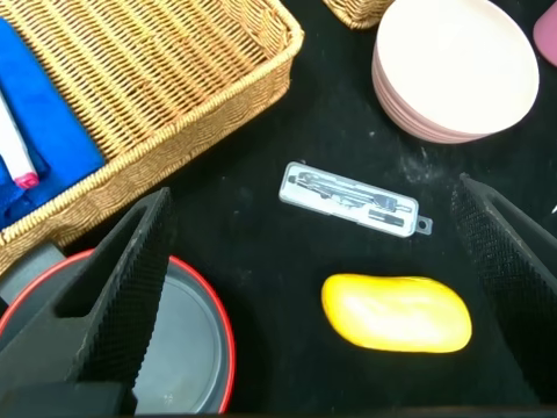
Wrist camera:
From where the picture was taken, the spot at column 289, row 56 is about thirty centimetres away.
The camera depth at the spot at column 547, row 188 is thirty-eight centimetres.
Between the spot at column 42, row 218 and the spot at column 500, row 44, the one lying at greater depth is the spot at column 500, row 44.
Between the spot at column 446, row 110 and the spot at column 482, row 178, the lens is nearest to the spot at column 446, row 110.
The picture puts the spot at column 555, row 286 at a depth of eight centimetres.
